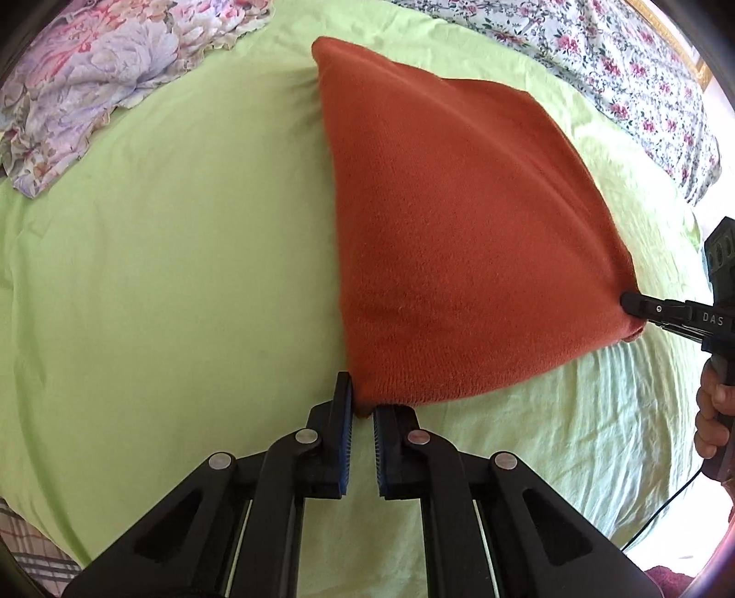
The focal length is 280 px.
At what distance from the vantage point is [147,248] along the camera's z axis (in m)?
0.134

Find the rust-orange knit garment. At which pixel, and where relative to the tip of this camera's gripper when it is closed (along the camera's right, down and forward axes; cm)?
[460,239], offset (5.2, -7.1, 1.1)

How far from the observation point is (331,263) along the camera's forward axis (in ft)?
0.498

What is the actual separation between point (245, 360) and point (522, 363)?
141mm

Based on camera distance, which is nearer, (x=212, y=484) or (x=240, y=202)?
(x=212, y=484)

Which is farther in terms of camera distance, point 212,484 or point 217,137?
point 217,137

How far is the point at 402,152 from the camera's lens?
0.153 meters

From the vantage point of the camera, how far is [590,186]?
0.588ft

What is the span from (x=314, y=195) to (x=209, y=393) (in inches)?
5.15

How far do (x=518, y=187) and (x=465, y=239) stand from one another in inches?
3.15

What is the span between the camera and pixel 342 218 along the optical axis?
150mm

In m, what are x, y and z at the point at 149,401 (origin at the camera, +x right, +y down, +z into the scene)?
(-0.106, 0.047, 0.105)

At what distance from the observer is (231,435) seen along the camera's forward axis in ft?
0.360

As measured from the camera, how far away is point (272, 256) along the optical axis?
0.482ft

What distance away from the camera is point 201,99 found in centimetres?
19.8

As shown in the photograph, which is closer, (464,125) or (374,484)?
(374,484)

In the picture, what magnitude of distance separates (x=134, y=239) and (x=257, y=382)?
127 millimetres

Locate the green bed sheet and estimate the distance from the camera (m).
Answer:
(161, 276), 0.130 m

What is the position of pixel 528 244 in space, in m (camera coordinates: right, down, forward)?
(0.104, -0.039, 0.153)
